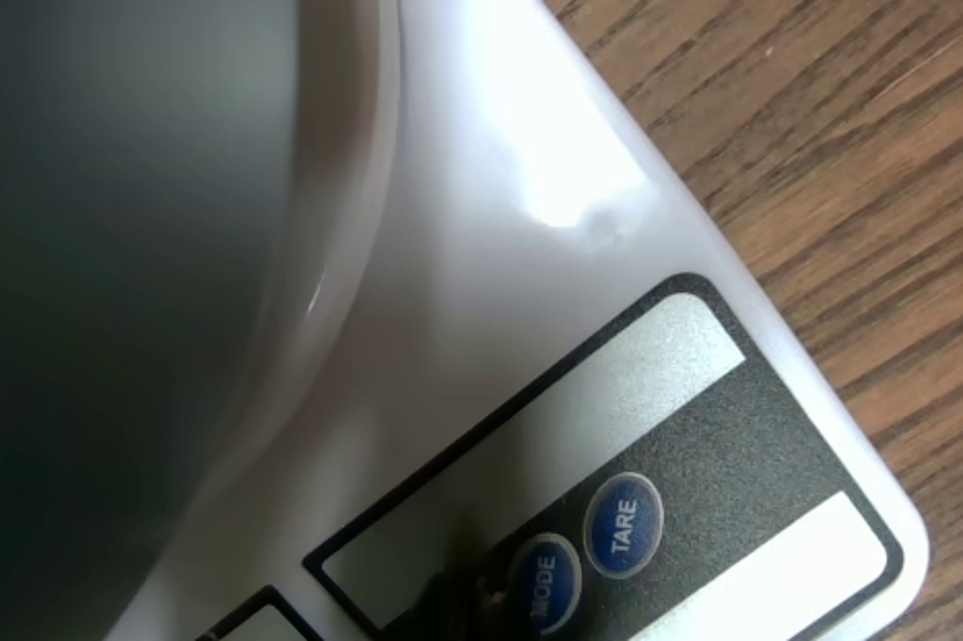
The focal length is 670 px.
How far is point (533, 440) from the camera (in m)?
0.09
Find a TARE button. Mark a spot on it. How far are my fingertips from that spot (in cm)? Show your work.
Where the fingertips would meet: at (472, 610), depth: about 9.5 cm
TARE button: at (625, 512), depth: about 9.3 cm
Ahead = object depth - fingertip depth = 9.3 - 9.5 = -0.2 cm
Right of the fingertips: about 2.1 cm
Down from the fingertips: about -1.4 cm
Total distance = sqrt(ahead^2 + right^2 + down^2) = sqrt((-0.2)^2 + 2.1^2 + (-1.4)^2) = 2.5 cm
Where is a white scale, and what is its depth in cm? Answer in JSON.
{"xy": [566, 363], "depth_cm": 9.0}
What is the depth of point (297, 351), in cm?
9.1
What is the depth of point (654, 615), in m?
0.10
